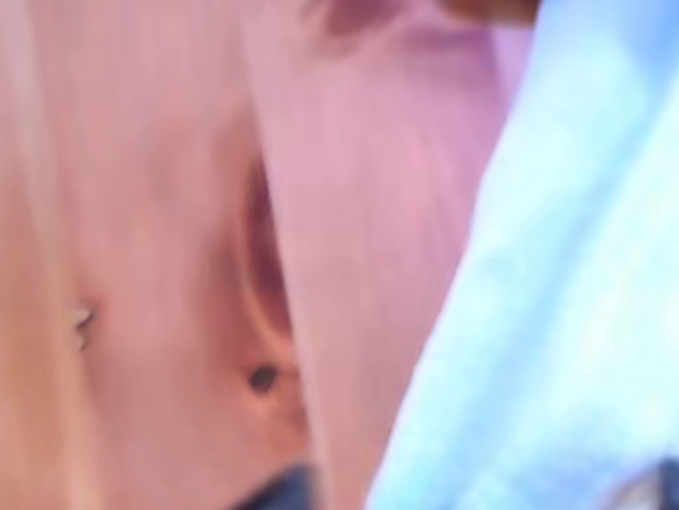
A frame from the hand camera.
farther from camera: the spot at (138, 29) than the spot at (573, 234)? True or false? True.
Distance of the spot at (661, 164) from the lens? 14.0 centimetres.
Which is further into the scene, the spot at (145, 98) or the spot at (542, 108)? The spot at (145, 98).
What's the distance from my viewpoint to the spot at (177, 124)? 20.2 centimetres.
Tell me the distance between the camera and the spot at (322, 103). 18.9 centimetres.
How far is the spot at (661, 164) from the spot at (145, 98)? 10.4 centimetres.
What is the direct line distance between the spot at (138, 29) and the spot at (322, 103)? 4.2 centimetres.
